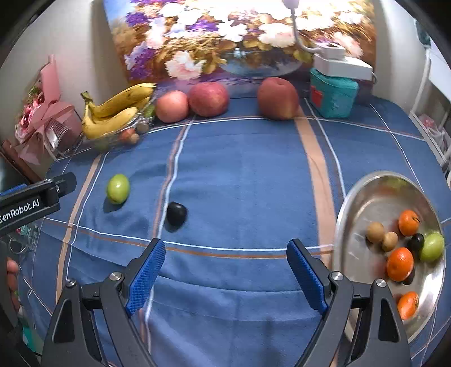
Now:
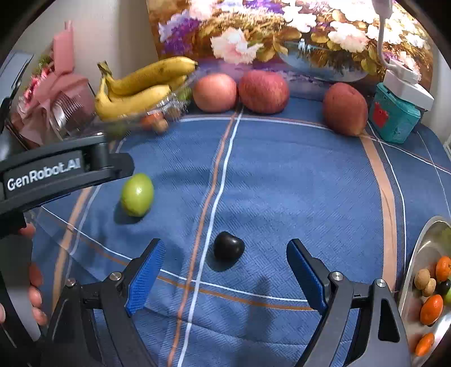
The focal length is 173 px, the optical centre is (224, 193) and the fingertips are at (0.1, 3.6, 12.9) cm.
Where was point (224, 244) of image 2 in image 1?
[171, 210]
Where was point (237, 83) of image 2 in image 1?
[187, 96]
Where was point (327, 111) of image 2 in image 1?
[260, 104]
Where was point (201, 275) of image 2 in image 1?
[160, 236]
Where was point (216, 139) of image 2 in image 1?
[171, 142]
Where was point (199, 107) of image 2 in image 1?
[161, 119]
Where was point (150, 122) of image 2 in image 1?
[124, 136]
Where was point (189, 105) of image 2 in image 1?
[154, 119]
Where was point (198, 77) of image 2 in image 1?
[158, 96]
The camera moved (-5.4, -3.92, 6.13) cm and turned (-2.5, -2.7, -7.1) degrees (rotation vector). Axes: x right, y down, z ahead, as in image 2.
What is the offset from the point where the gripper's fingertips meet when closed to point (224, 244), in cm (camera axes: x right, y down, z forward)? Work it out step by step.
In image 1: (171, 210)
Lens distortion: small
With the camera's turn undone = (171, 210) rotated by (2.5, 2.7, 7.1) degrees = (179, 196)
Disparity in y = 196 - 244 = -48 px
Pixels from centre = 196 - 193 = 3 px
Depth = (focal length * move down - pixels from centre * move ahead) / disparity = (173 * (-3.92) - 3 * 6.13) / (-48) = (-678.16 - 18.39) / (-48) = -696.55 / (-48) = 14.5 cm
Right of the camera = (x - centre x) * depth / focal length = (224 - 224) * 14.5 / 173 = 0.0 cm
Down from the camera = (y - centre y) * depth / focal length = (244 - 193) * 14.5 / 173 = 4.3 cm
From the fingertips = (right, down, depth) - fingertips = (0.0, 4.3, 14.5) - (0.1, 3.6, 12.9) = (-0.1, 0.7, 1.6) cm
If I closed now, would that point be between the fingertips? maybe
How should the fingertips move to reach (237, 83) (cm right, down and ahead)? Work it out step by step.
In image 1: (187, 96)
Lens distortion: too large to triangulate
Depth ≈ 23.5 cm
Right of the camera ≈ 2.0 cm
Down from the camera ≈ -17.6 cm
From the fingertips = (right, down, depth) - fingertips = (2.0, -17.6, 23.5) - (0.1, 3.6, 12.9) = (1.9, -21.2, 10.6) cm
If I closed now, would that point be between the fingertips? no
